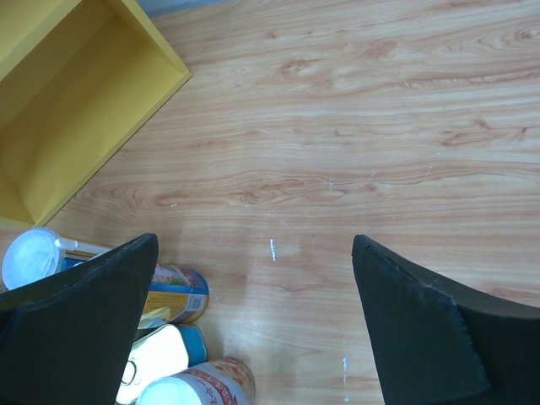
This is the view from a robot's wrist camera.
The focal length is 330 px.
Prompt: sideways offset the white plastic lid located at [32, 257] vs gripper
I need it in cm. A rough figure will do. Use a full sentence.
Response: The lateral shift required before the jaws line up with the white plastic lid located at [32, 257] is 22cm left.

Prompt: Is the can located at [179, 288] at a distance of less than 10cm from the tips of the gripper fingers? Yes or no?
Response: no

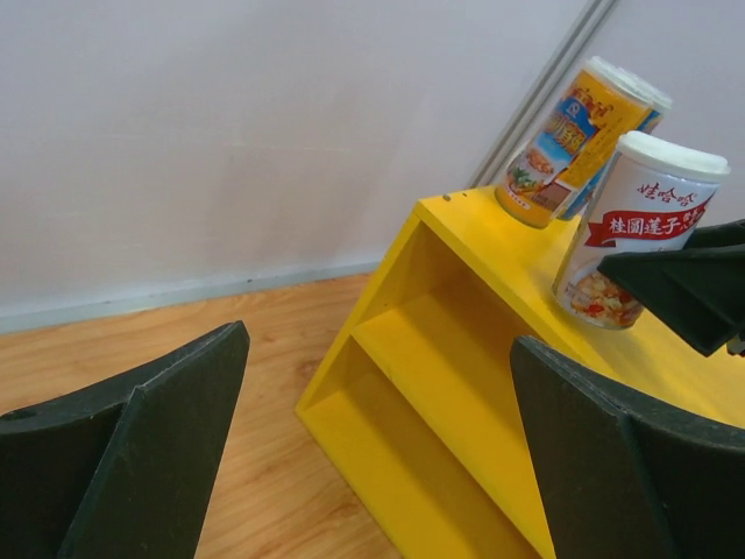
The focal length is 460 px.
Prompt: sideways offset the white plastic lid located at [668, 157] vs gripper
I need it in cm. A rough figure will do. Use a full sentence.
Response: The lateral shift required before the jaws line up with the white plastic lid located at [668, 157] is 17cm right.

Prompt: Is the can located at [603, 104] at a distance of less than 20cm from the tips of the gripper fingers? Yes or no?
Response: no

